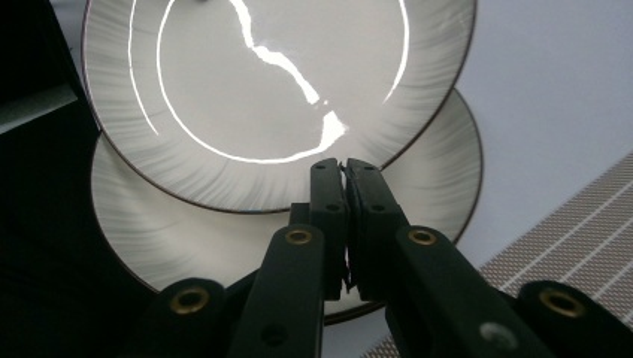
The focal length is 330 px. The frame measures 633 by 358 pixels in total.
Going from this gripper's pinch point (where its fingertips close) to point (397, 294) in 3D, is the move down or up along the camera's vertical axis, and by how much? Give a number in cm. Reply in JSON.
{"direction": "down", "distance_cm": 1.8}

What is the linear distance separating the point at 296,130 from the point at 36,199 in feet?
0.714

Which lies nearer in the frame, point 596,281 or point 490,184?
point 596,281

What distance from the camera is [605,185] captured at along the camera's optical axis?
0.594 feet

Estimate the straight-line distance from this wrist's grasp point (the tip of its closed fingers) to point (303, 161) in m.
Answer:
0.050

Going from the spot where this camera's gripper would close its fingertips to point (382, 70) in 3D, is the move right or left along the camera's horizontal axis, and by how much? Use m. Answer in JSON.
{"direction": "right", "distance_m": 0.024}

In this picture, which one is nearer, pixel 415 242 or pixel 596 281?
pixel 415 242

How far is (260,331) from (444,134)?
0.486 feet

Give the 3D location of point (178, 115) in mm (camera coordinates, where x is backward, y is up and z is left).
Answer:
(-180, 35, 76)

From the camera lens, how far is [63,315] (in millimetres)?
201

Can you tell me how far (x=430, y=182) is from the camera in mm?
162

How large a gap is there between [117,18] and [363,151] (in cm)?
14.8

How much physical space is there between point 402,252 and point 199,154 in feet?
0.442

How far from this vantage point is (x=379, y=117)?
0.150 metres

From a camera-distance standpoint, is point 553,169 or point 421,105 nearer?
point 421,105

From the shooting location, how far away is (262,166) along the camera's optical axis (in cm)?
16.1

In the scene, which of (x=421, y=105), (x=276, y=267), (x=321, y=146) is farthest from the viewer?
(x=321, y=146)

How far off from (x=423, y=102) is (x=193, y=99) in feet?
0.399

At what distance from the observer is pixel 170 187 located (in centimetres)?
16.2

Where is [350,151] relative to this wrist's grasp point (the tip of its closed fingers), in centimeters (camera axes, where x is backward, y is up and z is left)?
(-3.9, 1.9, -0.7)

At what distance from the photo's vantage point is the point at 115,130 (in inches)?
6.56

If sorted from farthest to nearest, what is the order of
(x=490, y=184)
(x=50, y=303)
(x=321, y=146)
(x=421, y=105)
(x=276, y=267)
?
1. (x=50, y=303)
2. (x=490, y=184)
3. (x=321, y=146)
4. (x=421, y=105)
5. (x=276, y=267)

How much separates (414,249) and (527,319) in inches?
0.84

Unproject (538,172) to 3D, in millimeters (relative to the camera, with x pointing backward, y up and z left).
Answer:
(-186, 4, -129)

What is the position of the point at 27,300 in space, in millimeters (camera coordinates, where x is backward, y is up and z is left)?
(-201, -76, 180)

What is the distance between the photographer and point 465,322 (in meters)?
0.046

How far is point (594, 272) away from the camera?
15.4 centimetres
